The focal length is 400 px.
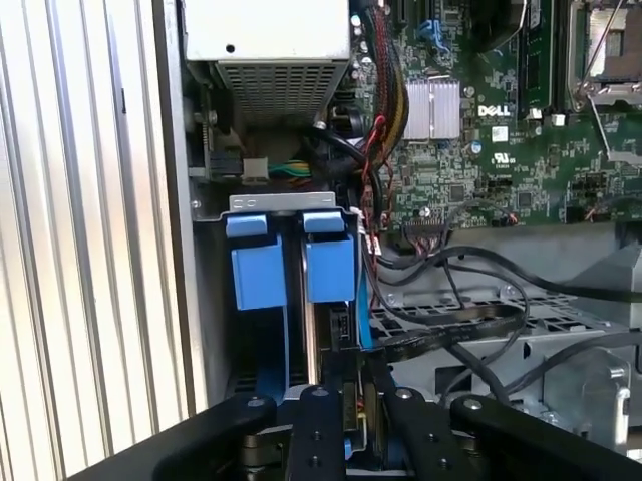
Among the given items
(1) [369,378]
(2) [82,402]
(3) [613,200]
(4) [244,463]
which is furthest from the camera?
(3) [613,200]

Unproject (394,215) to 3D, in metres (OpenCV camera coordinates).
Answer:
(0.058, -0.023, 0.311)

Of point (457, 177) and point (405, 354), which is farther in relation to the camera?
point (457, 177)

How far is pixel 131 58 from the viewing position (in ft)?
0.97

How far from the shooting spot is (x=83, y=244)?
30.0cm

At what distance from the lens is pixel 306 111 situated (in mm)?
239

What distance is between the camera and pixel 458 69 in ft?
0.99

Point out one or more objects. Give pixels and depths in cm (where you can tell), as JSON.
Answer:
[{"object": "black wire", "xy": [451, 337]}, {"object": "disk", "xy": [329, 270], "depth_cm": 17.0}]

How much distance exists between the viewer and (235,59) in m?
0.15

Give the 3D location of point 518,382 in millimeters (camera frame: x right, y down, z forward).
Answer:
(124, 85, 246)

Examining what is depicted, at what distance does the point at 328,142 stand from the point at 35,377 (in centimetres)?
28.6

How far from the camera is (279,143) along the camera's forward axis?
287 mm

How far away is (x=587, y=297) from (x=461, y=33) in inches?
8.50

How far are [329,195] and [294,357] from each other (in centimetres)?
9.2

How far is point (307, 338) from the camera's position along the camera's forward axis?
0.18 m

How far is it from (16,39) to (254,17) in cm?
24.3

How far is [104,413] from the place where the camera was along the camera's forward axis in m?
0.31

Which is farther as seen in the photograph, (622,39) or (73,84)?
(622,39)
